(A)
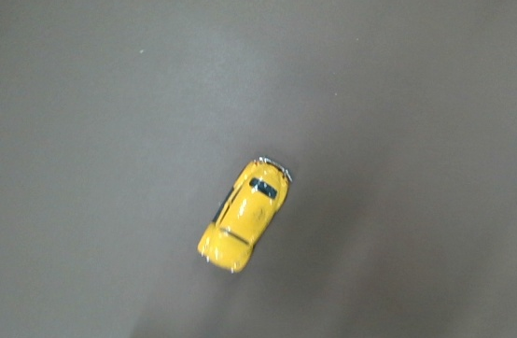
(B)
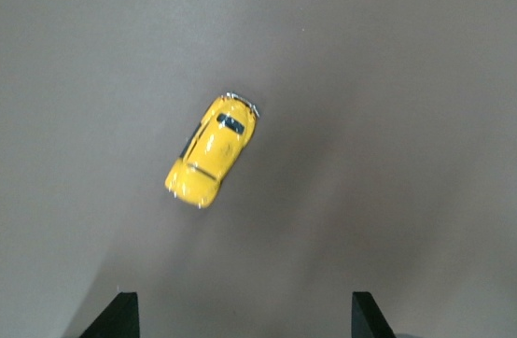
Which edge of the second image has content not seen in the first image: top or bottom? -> bottom
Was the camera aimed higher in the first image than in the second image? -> yes
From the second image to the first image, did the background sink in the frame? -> yes
